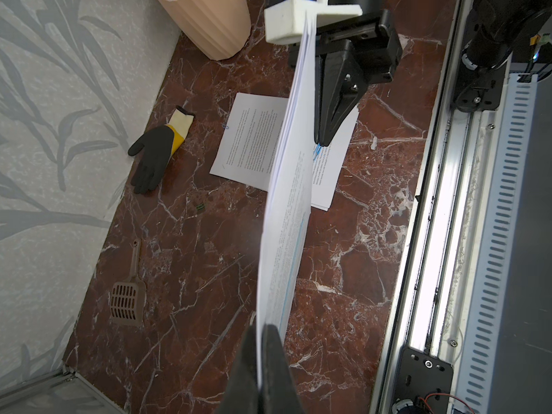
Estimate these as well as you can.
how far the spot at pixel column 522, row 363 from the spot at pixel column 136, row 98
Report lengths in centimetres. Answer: Approx. 96.0 cm
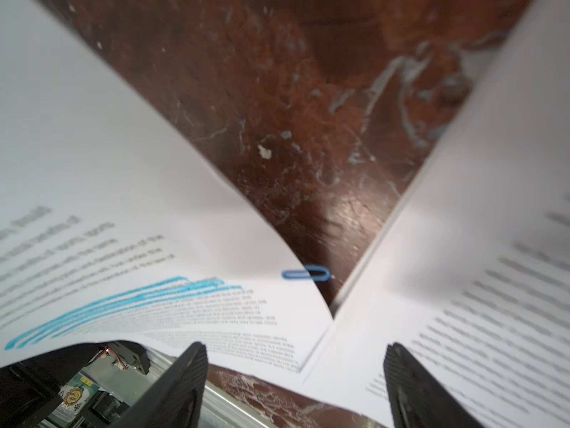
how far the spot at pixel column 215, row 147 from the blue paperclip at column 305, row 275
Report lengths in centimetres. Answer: Approx. 7.4 cm
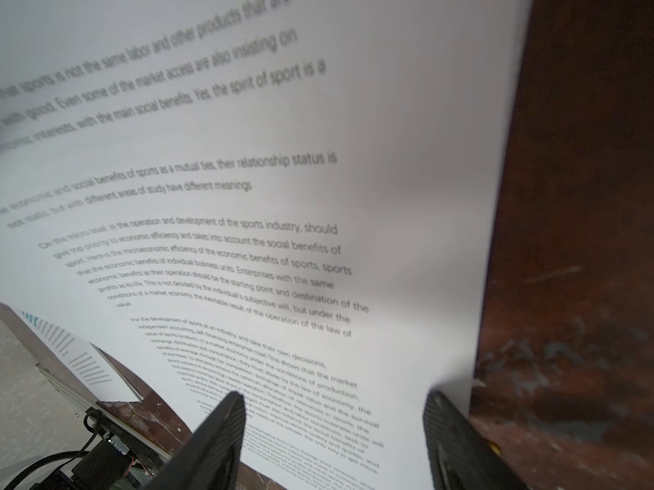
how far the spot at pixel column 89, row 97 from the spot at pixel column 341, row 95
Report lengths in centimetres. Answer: Approx. 8.9 cm
